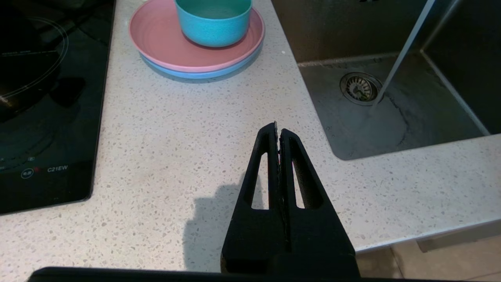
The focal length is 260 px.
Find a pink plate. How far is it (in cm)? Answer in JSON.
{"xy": [161, 41], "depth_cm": 36.0}
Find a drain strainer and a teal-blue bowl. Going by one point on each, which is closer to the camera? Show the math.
Drain strainer: pixel (361, 85), depth ≈ 65.3 cm
Teal-blue bowl: pixel (211, 29), depth ≈ 33.4 cm
Depths: 33.4 < 65.3
Answer: teal-blue bowl
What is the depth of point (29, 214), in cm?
23.8
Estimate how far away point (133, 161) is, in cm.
27.1
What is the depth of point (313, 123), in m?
0.309
